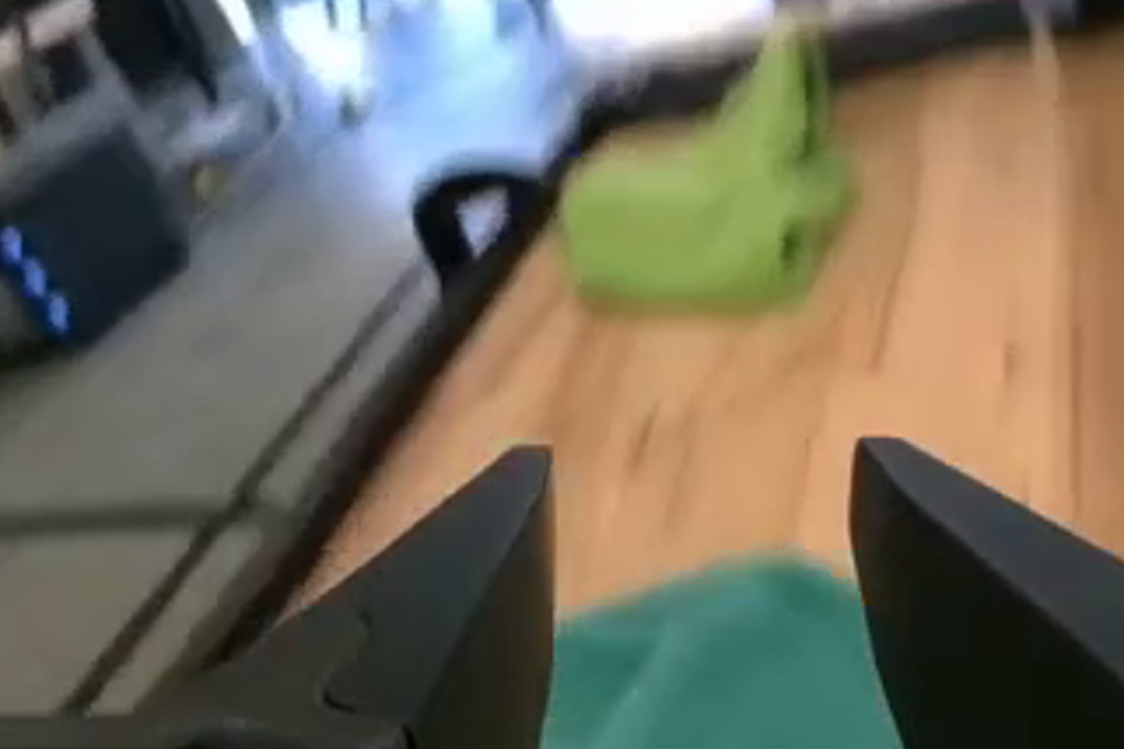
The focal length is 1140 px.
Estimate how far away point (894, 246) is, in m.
0.538
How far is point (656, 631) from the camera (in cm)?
39.2
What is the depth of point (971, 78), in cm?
65.8
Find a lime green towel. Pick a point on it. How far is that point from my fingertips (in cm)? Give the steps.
Where the fingertips would meet: at (697, 493), depth ≈ 11.0 cm
Lime green towel: at (702, 215), depth ≈ 58.3 cm
Forward = object depth − fingertip depth = 58.3 − 11.0 = 47.3 cm
Right of the fingertips ≈ 4.6 cm
Down from the fingertips ≈ -6.0 cm
Distance = √(forward² + right² + down²) = √(47.3² + 4.6² + (-6.0)²) = 47.9 cm
